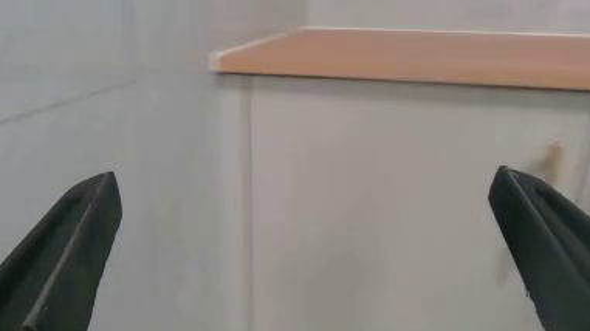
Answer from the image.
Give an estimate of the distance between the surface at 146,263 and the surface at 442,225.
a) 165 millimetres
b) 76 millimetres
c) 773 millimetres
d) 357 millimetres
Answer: d) 357 millimetres
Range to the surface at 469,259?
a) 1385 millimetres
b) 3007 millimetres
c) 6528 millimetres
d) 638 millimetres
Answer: d) 638 millimetres
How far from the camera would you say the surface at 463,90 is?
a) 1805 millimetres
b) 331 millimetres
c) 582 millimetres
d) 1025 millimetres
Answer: c) 582 millimetres
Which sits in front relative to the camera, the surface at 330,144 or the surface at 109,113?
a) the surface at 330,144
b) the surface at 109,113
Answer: b) the surface at 109,113
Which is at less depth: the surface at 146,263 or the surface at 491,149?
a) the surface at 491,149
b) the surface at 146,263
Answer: b) the surface at 146,263
